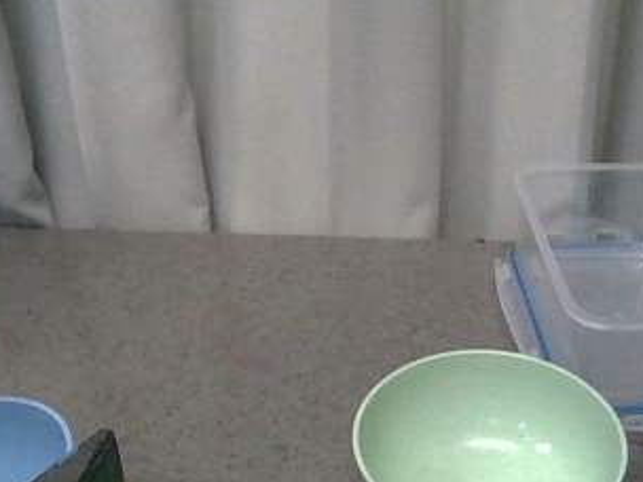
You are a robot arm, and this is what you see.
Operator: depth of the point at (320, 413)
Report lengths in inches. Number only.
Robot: 20.3
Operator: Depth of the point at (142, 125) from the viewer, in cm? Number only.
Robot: 67.7
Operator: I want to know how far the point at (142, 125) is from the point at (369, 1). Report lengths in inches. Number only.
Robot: 8.1
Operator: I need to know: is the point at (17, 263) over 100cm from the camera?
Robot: No.
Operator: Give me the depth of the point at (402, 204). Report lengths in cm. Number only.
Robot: 69.0
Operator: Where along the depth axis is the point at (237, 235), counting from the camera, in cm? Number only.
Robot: 73.1
